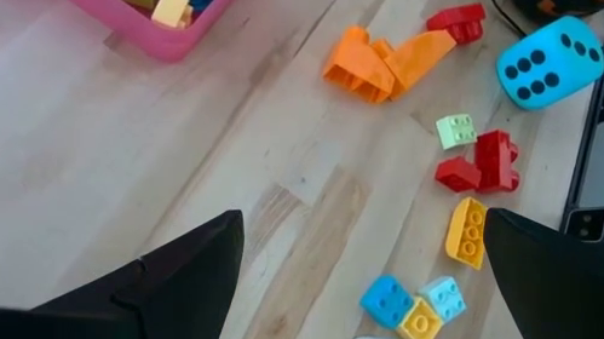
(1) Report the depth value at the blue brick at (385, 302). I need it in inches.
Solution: 13.0 in.
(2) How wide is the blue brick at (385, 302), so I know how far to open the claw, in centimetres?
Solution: 3.7 cm.
